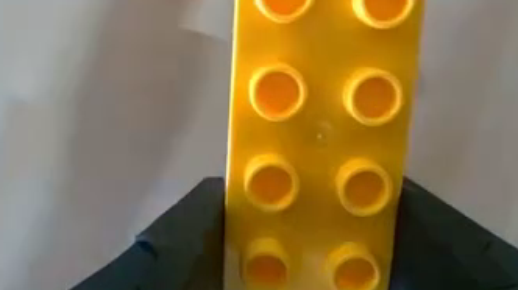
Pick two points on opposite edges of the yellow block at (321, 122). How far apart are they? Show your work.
Actual span ≈ 3.1 cm
Opposite edges: (230, 117), (408, 127)
Apparent span = √((408 - 230)² + (127 - 117)²) = 178 px
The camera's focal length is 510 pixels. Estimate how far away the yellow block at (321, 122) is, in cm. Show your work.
Depth = focal length × actual span / apparent span = 510 × 3.1 / 178 = 8.9 cm
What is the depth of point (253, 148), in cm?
8.9
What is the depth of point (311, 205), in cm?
8.9
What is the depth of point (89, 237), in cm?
19.1
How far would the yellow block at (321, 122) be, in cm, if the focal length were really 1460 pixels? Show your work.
Depth = focal length × actual span / apparent span = 1460 × 3.1 / 178 = 25.4 cm
